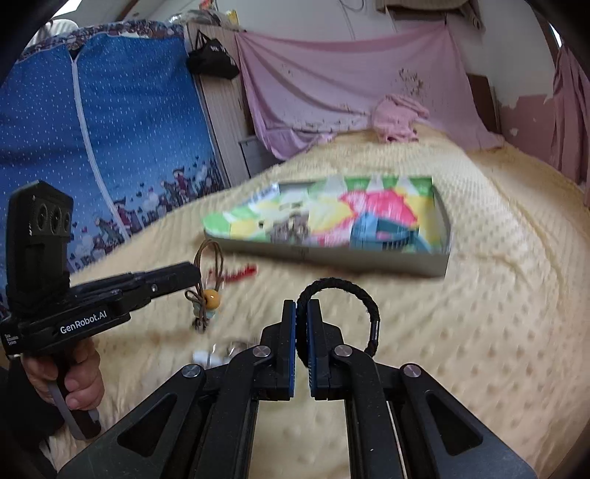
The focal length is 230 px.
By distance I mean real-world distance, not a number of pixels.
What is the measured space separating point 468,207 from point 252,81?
1.728 meters

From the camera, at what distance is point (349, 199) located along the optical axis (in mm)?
420

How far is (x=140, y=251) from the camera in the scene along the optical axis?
0.389m

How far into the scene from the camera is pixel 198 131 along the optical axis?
43.09 inches

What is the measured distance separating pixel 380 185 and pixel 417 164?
10.86 inches

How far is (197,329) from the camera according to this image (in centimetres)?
21.5

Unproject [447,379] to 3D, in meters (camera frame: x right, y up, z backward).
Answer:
(0.107, -0.092, -0.114)

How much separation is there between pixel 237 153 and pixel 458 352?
1.661 metres

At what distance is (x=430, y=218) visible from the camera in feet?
1.012

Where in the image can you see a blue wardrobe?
(111, 139)

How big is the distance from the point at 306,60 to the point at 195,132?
3.346 feet

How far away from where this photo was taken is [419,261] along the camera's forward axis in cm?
20.0

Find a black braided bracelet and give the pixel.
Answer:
(353, 290)

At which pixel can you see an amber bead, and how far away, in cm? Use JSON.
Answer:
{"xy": [211, 297], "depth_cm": 19.0}

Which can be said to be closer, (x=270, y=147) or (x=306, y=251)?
(x=306, y=251)

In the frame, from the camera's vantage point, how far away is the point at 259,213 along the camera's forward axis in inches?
17.55

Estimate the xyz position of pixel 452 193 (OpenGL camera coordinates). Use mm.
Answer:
(309, 109, -361)

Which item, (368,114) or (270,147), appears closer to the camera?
(368,114)

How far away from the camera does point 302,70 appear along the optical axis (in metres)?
1.313

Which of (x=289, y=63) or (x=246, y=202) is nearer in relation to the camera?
(x=246, y=202)
